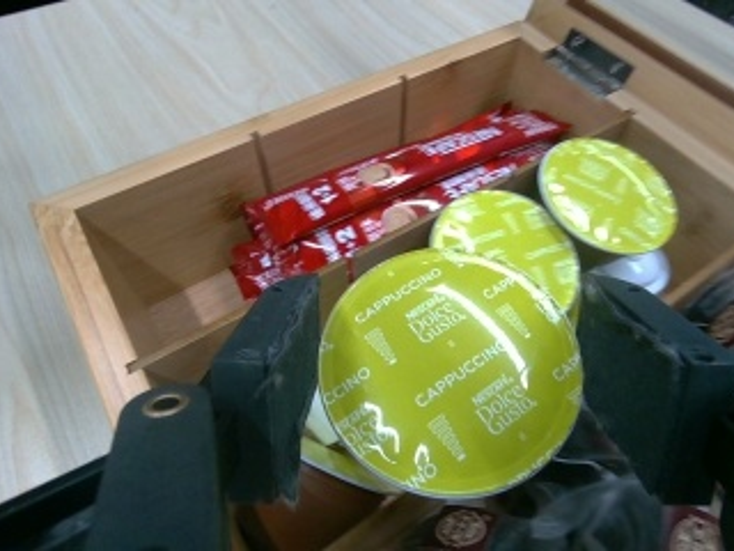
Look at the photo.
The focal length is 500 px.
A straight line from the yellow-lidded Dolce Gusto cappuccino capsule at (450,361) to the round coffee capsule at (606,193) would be 12.4 cm long.
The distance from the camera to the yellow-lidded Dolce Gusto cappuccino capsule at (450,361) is 8.7 cm.
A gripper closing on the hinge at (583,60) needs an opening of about 2.0 cm.
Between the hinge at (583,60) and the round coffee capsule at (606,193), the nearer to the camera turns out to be the round coffee capsule.
